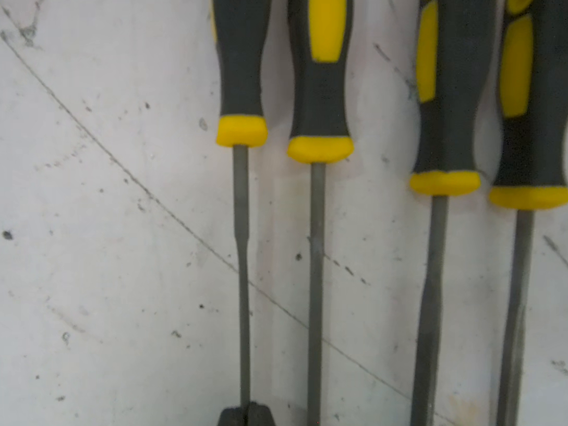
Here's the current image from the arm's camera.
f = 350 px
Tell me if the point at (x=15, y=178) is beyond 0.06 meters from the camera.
yes
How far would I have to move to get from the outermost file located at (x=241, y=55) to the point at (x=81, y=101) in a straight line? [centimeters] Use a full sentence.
The vector from the outermost file located at (x=241, y=55) to the point at (x=81, y=101) has a length of 5 centimeters.
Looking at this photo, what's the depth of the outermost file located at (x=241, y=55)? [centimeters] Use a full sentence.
The depth of the outermost file located at (x=241, y=55) is 8 centimeters.
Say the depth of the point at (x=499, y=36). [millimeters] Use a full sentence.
The point at (x=499, y=36) lies at roughly 111 millimeters from the camera.
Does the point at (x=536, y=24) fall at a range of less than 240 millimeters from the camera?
yes
